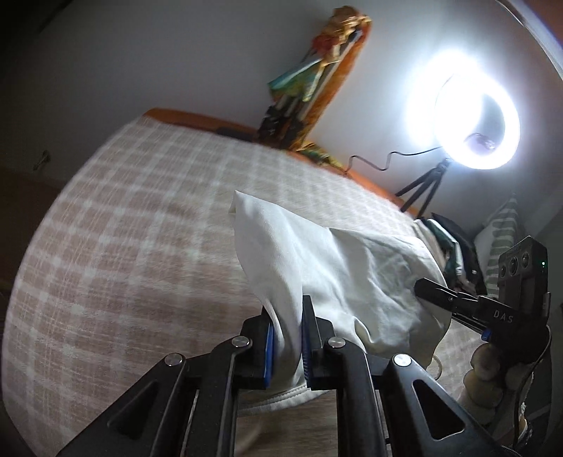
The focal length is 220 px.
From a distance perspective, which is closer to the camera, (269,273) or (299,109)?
(269,273)

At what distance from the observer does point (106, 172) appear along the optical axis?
194mm

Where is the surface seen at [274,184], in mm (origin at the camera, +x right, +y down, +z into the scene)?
(-13, -86, 317)

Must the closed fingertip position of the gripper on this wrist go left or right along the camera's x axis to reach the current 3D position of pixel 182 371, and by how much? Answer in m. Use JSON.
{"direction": "left", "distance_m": 0.034}

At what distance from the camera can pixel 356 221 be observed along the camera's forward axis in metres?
0.358

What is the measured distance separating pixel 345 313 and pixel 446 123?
52.9cm

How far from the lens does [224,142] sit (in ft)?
1.089

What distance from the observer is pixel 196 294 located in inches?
6.85

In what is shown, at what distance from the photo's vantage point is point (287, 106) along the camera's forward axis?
33.9 cm

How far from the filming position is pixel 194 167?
26.5cm

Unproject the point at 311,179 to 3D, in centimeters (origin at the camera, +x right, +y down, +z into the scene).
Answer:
(5.1, -11.0, 37.4)

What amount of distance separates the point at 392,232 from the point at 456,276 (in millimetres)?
177

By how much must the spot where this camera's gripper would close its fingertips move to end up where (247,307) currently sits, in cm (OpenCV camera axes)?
(-3.2, 2.6, 5.8)

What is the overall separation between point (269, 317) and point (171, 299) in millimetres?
109

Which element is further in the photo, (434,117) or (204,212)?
(434,117)

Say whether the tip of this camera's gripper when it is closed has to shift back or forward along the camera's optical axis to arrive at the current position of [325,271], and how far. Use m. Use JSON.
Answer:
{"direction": "forward", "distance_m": 0.027}

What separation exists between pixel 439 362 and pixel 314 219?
0.315 meters

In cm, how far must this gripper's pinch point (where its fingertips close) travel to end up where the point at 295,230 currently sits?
5.6

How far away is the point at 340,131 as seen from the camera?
42.1cm

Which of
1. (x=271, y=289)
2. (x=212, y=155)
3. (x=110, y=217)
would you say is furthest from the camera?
(x=212, y=155)

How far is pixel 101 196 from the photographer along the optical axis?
6.87 inches

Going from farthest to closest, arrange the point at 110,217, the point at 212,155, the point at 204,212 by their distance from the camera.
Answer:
1. the point at 212,155
2. the point at 204,212
3. the point at 110,217

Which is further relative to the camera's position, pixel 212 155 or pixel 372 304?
pixel 212 155

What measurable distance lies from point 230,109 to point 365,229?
35.3 cm

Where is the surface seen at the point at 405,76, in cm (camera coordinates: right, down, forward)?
(25.8, -35.0, 30.0)

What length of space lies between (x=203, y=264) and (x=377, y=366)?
0.171 metres

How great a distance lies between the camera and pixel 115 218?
6.80 inches
